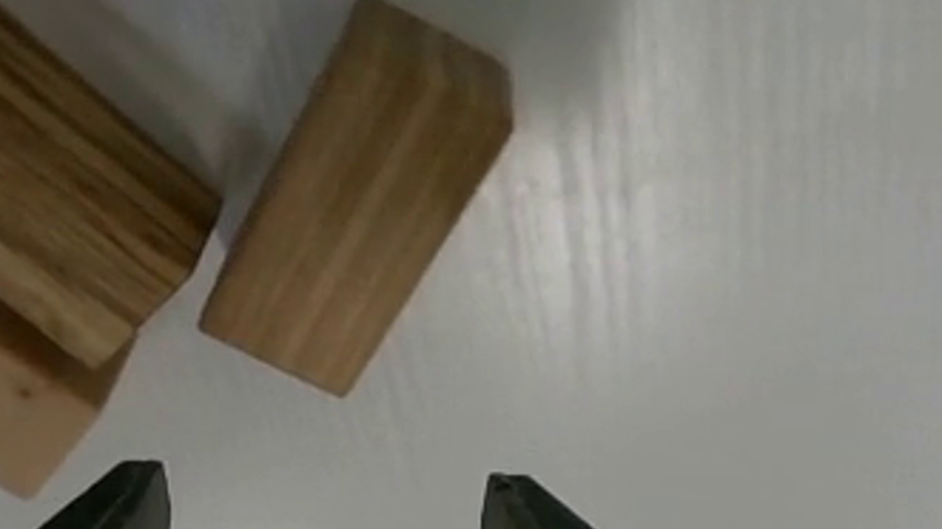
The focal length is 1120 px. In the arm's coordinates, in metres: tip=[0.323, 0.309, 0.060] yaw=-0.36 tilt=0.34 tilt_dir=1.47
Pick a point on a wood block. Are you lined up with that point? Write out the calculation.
Wood block: at (394, 143)
Going straight down, the gripper lands at: (342, 313)
Gap right in the picture ≈ 0.008 m
Gap up in the picture ≈ 0.031 m
Picture right, in the arm's axes = (cos(yaw), sin(yaw)) = (cos(-0.36), sin(-0.36)) = (0.936, -0.352)
Picture up, in the arm's axes = (-sin(yaw), cos(yaw)) = (0.352, 0.936)
Move = gap right * picture right + gap up * picture up = 0.008 * (0.936, -0.352) + 0.031 * (0.352, 0.936) = (0.018, 0.026) m
New position = tip + move = (0.323, 0.309) + (0.018, 0.026) = (0.341, 0.335) m
Length of the move = sqrt(0.018^2 + 0.026^2) = 0.032 m
Lined up (within 0.02 m)? 0.032 >= 0.02, so no
